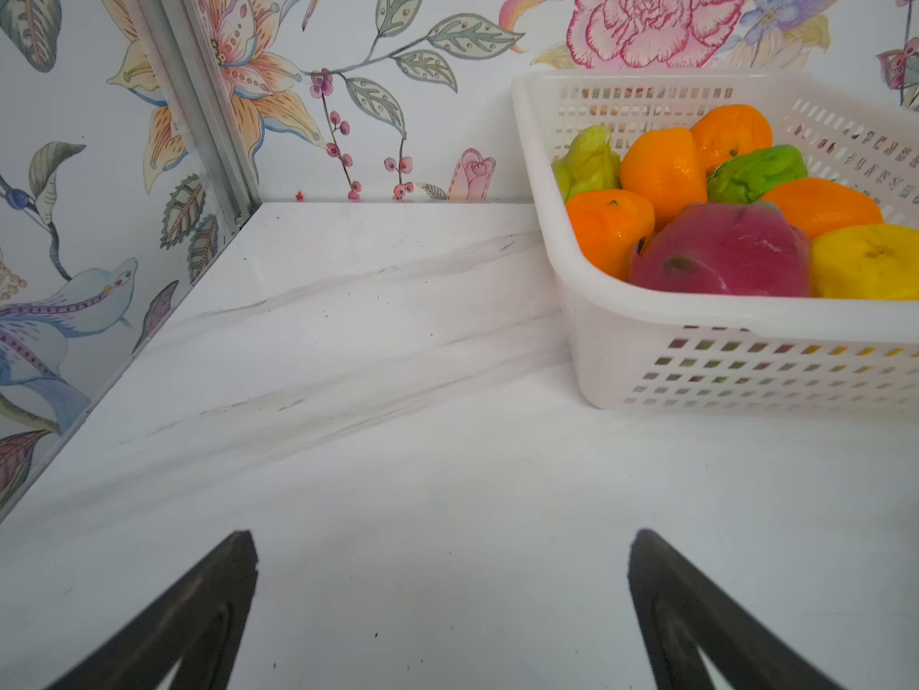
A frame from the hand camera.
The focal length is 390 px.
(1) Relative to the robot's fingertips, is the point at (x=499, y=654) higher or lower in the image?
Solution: lower
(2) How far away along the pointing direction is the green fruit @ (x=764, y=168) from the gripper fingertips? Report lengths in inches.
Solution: 9.8 inches
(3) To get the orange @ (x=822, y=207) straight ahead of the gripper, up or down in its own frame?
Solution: up
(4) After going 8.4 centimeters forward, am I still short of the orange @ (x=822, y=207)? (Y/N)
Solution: Y
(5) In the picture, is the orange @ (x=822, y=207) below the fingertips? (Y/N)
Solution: N
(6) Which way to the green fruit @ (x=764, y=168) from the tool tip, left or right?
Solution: right
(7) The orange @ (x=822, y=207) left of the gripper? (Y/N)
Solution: N
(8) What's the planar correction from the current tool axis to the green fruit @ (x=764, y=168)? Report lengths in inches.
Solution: right 9.8 inches / up 2.4 inches
